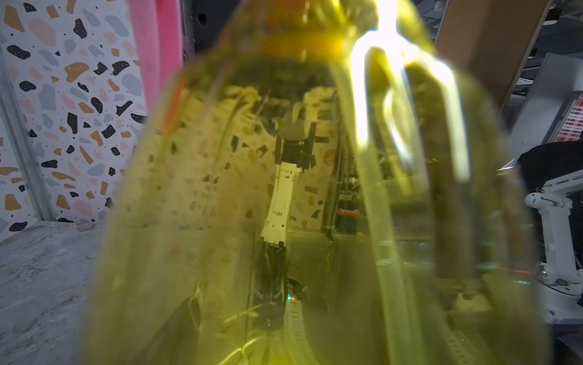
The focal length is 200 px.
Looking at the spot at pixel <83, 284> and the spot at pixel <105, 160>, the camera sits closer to the spot at pixel <83, 284>.
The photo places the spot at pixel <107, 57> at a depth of 0.583 m.
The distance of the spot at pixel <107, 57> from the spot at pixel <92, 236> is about 0.503 m.
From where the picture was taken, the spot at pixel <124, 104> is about 0.627 m away.
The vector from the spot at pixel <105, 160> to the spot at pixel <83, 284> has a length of 0.373 m.
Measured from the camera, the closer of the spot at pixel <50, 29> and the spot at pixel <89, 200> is the spot at pixel <50, 29>.
